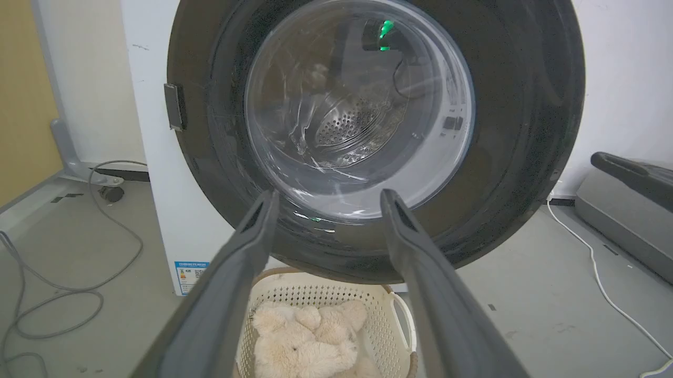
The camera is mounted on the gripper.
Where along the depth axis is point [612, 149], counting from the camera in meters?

1.185

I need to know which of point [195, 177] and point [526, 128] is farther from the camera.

point [195, 177]

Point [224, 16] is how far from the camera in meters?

0.296

